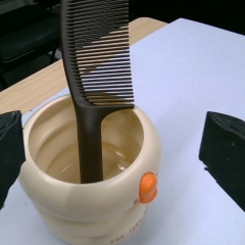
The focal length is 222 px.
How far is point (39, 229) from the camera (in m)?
0.203
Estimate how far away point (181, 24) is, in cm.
46.6
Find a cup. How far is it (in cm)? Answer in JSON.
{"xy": [85, 209], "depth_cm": 13.0}
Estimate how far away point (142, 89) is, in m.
0.327
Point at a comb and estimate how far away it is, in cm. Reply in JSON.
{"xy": [97, 56], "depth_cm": 15.6}
